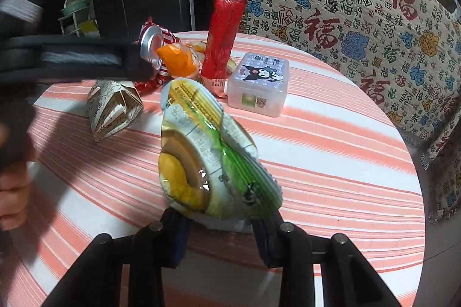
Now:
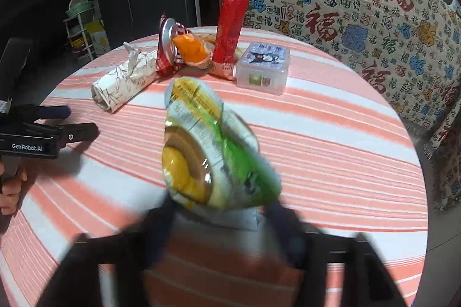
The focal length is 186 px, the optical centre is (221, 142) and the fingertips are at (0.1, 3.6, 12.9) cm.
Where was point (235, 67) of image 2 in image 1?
[226, 83]
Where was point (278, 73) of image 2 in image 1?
[276, 92]
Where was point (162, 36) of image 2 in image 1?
[141, 47]
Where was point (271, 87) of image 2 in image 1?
[267, 108]
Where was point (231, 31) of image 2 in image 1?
[224, 42]
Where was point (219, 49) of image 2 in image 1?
[209, 62]
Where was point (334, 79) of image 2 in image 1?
[335, 95]
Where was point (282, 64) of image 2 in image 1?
[280, 82]
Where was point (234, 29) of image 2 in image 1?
[227, 39]
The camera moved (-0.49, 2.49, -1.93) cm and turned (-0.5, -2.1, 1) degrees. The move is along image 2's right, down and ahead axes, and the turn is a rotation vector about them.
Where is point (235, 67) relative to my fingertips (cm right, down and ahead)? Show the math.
Same point in image 1: (226, 83)
Lens distortion: too large to triangulate
Estimated depth ~ 22.7 cm
Right of the camera ~ 1.8 cm
Down from the camera ~ -9.7 cm
From the fingertips = (right, down, depth) - fingertips = (1.8, -9.7, 22.7) - (0.1, 3.6, 12.9) = (1.7, -13.3, 9.8) cm
Is that point where the fingertips would close? no
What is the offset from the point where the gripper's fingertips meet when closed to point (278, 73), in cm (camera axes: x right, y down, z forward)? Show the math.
Same point in image 1: (276, 92)
Lens distortion: too large to triangulate
Estimated depth ~ 17.8 cm
Right of the camera ~ 6.0 cm
Down from the camera ~ -7.2 cm
From the fingertips = (right, down, depth) - fingertips = (6.0, -7.2, 17.8) - (0.1, 3.6, 12.9) = (5.9, -10.8, 4.9) cm
Is that point where the fingertips would close? no
